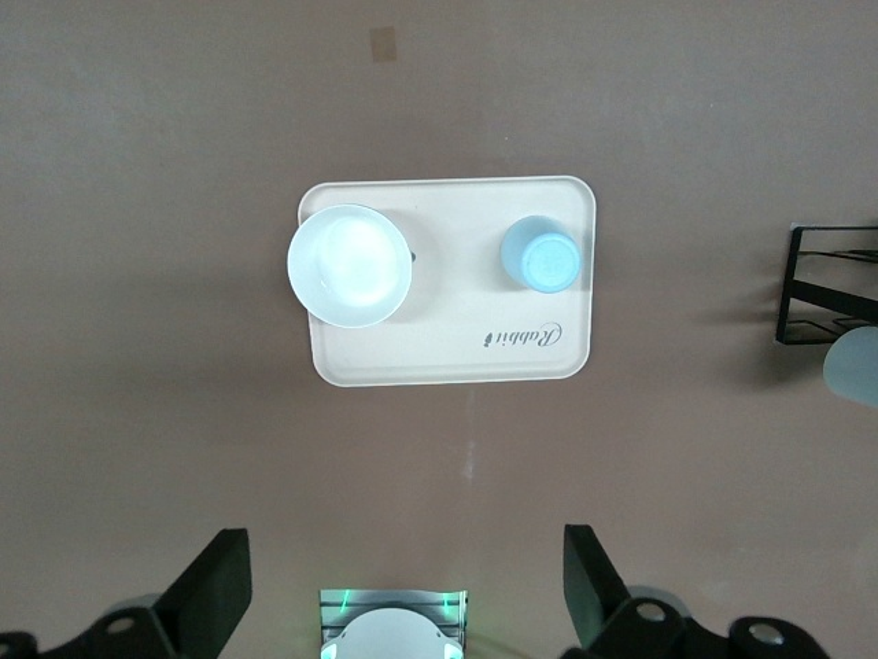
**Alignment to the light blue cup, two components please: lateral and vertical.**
Right: 0.096 meters / up: 0.105 meters

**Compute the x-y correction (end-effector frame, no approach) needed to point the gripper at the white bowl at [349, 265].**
Left: 0.087 meters / up: 0.100 meters

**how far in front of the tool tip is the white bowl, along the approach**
0.393 meters

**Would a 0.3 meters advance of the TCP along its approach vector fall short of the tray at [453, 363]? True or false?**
True

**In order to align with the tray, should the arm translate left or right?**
Right

